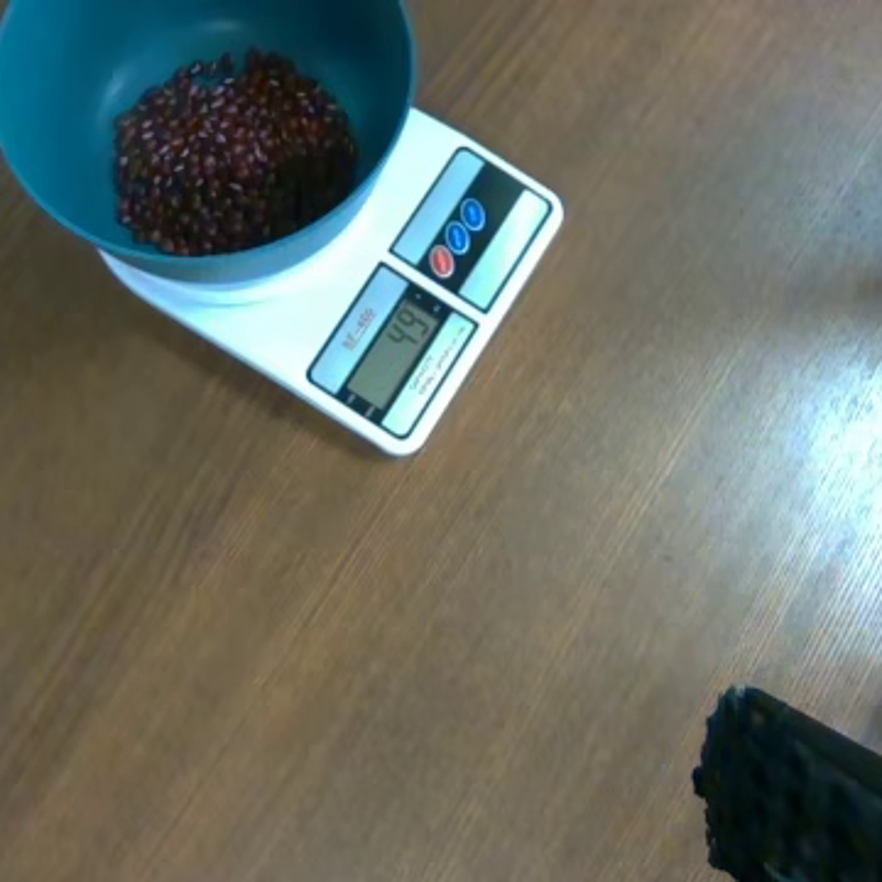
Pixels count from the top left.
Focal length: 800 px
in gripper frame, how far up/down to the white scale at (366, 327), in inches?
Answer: 1.7 inches down
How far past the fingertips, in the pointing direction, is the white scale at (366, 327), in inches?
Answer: ~11.4 inches
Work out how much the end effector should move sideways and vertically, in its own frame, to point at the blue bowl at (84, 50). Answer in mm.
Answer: 119 millimetres left / 74 millimetres up
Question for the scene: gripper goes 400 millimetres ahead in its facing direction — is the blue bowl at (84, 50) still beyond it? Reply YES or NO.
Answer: NO
